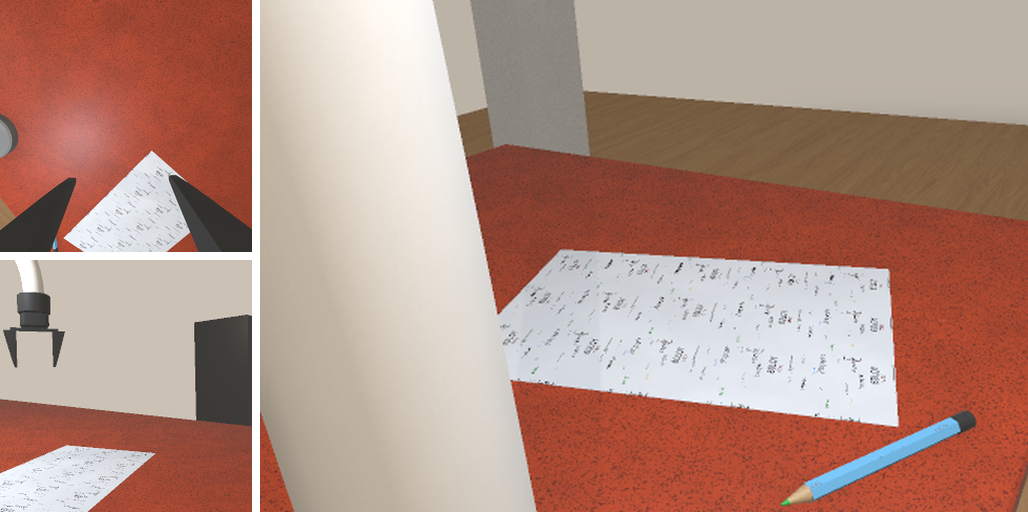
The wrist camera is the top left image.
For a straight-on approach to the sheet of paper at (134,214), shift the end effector 2.8 cm to the right and 20.6 cm down.
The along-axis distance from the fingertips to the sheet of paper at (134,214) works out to 17.0 cm.
